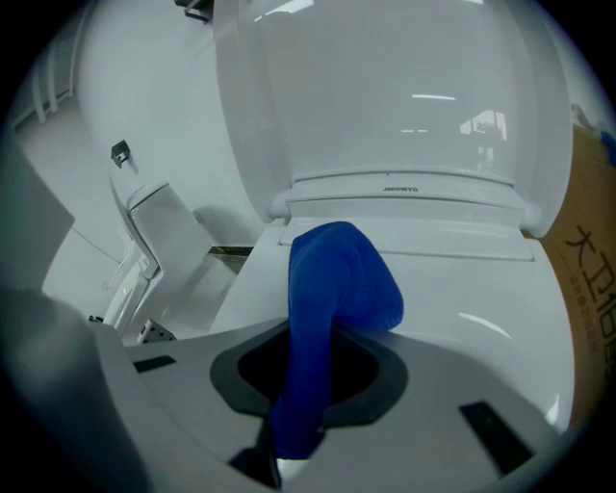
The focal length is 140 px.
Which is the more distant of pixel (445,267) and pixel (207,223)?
Pixel (207,223)

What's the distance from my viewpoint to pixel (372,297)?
109 mm

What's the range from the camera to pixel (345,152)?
154 mm

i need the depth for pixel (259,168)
173 mm

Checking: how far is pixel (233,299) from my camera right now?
139 mm

